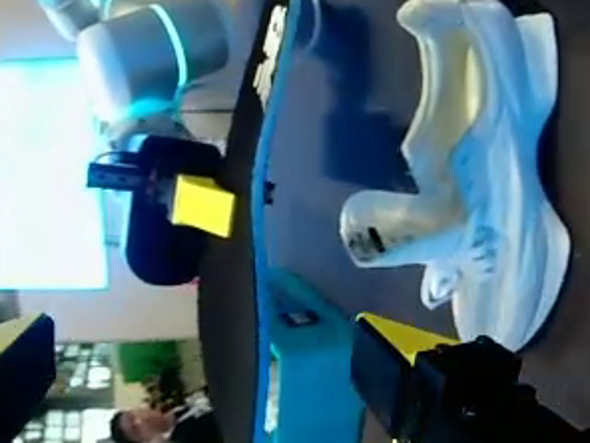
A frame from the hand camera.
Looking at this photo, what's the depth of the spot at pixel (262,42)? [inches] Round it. 8 inches
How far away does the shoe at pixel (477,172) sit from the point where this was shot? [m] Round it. 0.26 metres
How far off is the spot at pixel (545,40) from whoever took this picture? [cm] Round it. 26 centimetres
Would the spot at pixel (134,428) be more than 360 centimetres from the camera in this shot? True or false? false
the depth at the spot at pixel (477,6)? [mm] 250 millimetres
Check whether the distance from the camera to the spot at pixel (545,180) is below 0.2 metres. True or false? false
